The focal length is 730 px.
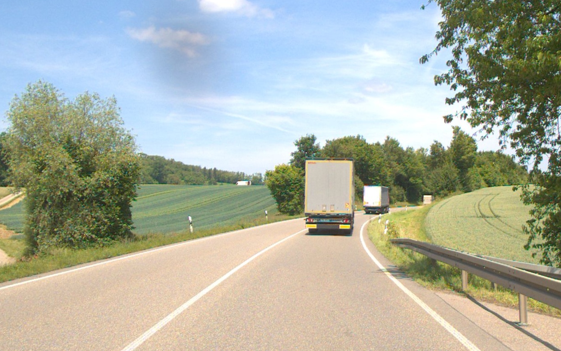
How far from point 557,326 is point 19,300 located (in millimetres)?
8217

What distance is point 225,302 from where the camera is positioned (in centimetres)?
1161

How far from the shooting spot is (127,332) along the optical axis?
28.9ft

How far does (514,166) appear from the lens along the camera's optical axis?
19114 millimetres

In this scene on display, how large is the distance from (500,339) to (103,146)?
34.3 meters

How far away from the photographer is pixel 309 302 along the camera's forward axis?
11708 millimetres

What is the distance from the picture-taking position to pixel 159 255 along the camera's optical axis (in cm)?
2269

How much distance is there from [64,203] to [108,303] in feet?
94.5

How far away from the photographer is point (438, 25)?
14053 millimetres

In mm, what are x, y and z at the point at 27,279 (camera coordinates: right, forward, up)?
(-5186, 15276, -2049)

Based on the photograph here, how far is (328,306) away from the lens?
438 inches

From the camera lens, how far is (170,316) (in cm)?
1017

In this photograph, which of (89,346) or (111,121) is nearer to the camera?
(89,346)

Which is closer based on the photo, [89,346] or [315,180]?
[89,346]

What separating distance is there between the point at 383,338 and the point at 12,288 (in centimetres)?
823

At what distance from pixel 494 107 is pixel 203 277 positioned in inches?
320

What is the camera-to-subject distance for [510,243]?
175 feet

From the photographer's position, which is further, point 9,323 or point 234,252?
point 234,252

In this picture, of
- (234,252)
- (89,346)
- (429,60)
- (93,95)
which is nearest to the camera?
(89,346)

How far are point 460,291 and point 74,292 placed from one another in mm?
6965

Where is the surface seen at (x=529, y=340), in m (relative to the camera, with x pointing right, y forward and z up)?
(2.89, 8.28, -1.83)

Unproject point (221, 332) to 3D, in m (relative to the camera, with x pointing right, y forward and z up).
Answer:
(-0.72, 8.83, -1.81)

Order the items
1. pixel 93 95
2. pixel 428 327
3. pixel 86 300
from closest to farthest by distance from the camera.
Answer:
pixel 428 327
pixel 86 300
pixel 93 95
